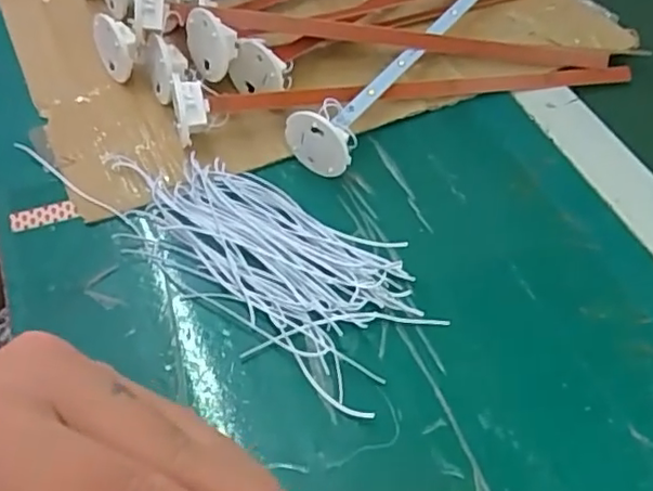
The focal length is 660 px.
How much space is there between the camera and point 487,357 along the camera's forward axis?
0.29 metres

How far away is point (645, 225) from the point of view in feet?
1.14

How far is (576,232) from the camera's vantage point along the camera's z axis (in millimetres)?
338

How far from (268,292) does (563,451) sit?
145 mm

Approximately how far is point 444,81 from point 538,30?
9.7cm

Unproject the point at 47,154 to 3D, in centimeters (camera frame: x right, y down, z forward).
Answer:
(-15.2, -4.9, 35.9)

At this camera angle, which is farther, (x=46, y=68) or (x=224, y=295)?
(x=46, y=68)

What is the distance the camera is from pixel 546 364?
0.956ft

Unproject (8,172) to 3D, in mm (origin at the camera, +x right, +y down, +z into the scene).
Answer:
(-170, -39, 355)

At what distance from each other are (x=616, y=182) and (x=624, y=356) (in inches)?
4.55

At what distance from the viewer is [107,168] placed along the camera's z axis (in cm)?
35.2

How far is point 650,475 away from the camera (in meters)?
0.27

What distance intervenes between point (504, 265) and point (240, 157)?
157 millimetres

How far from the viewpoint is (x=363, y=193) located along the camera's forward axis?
352mm

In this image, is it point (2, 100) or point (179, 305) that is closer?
point (179, 305)

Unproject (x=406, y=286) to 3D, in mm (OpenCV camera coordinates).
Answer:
(38, 19, 310)

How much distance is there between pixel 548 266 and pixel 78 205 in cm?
24.0

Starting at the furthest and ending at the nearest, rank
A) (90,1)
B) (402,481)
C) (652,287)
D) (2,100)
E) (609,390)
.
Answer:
(90,1)
(2,100)
(652,287)
(609,390)
(402,481)

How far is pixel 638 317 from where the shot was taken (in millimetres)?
308

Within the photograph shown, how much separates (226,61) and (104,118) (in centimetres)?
7.9

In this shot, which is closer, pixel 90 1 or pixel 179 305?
pixel 179 305

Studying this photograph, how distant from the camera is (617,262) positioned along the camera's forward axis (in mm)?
328

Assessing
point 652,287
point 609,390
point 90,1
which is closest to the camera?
point 609,390
